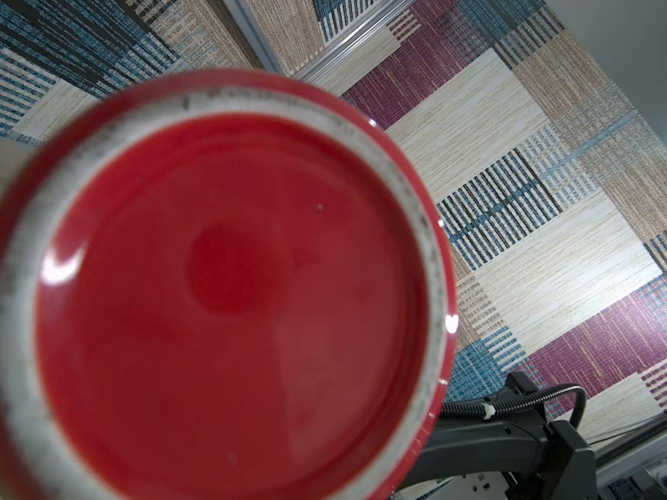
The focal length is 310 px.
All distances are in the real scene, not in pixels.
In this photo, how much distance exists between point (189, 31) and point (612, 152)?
2.748 feet

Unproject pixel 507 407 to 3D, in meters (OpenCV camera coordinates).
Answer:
(0.182, 0.155, 0.334)

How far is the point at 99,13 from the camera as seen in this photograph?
417 mm

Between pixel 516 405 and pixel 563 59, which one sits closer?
pixel 516 405

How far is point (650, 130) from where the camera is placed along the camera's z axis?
0.65 meters

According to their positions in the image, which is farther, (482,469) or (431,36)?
(431,36)

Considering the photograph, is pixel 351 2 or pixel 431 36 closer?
pixel 351 2

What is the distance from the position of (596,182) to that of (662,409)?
0.45 m

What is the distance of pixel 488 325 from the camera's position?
694mm

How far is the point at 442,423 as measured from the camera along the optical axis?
314 millimetres

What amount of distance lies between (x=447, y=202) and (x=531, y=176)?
0.18 m

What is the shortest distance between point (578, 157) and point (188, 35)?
783 millimetres

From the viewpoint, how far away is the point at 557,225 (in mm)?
672

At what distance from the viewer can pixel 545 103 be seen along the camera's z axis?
67.8 cm

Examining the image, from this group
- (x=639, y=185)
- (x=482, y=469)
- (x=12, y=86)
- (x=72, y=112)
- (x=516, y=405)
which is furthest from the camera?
(x=639, y=185)

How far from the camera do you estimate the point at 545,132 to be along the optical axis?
2.221ft

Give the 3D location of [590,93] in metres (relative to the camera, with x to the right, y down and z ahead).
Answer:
(0.534, -0.306, 0.664)

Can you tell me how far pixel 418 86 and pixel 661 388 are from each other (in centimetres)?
77.7

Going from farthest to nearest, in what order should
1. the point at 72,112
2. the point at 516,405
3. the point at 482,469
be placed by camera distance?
the point at 72,112, the point at 516,405, the point at 482,469

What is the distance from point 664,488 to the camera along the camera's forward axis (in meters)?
0.62

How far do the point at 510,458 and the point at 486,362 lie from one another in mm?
426

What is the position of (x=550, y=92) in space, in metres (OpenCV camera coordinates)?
(0.462, -0.314, 0.677)

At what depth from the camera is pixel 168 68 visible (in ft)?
1.79
